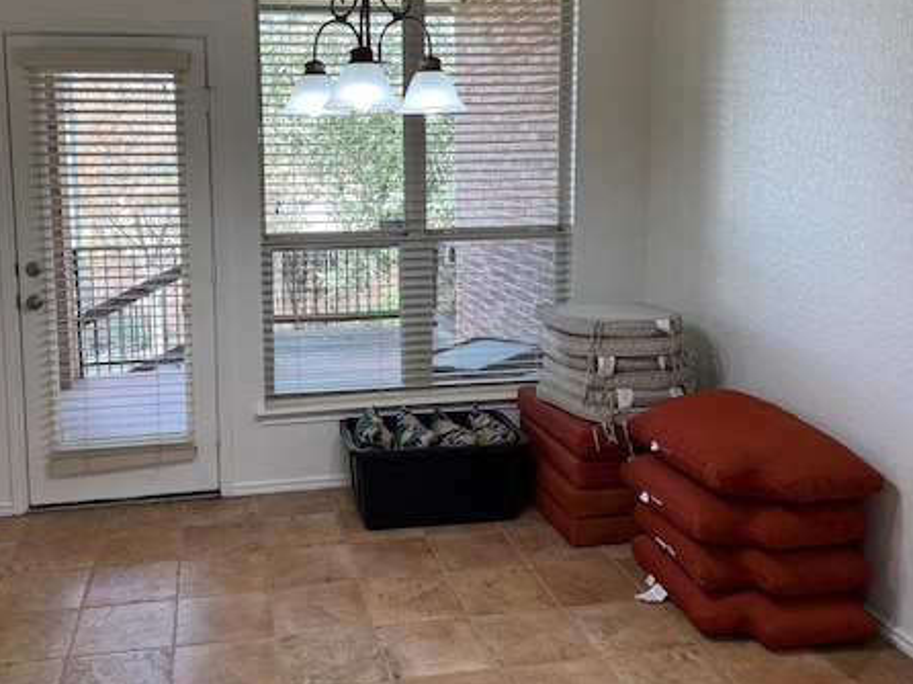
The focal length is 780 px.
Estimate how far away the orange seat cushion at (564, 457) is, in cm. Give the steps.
Endpoints: (528, 438), (624, 485)
True size ≈ 40.3 cm
Size in pixels = √((624 - 528)² + (485 - 438)²) = 107 px
Distance = focal length × true size / size in pixels = 780 × 40.3 / 107 = 293.8 cm
